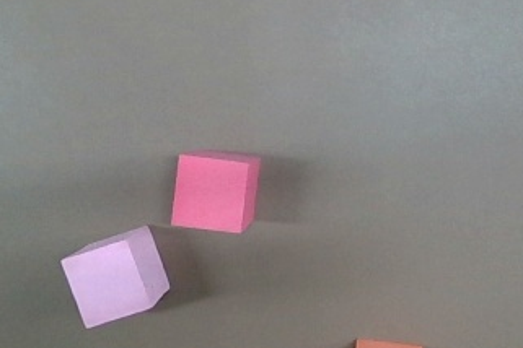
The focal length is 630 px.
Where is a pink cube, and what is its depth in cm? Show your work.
Location: (118, 277)
Edge pixels: (72, 293), (162, 261)
Size in the image = sqrt((162 - 72)^2 + (293 - 261)^2) = 96 px
Physical size: about 8.0 cm
Distance = focal length * physical size / size in the image = 630 * 8.0 / 96 = 52.5 cm
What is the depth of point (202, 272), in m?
0.590
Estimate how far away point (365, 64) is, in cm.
57.3
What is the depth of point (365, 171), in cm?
58.1
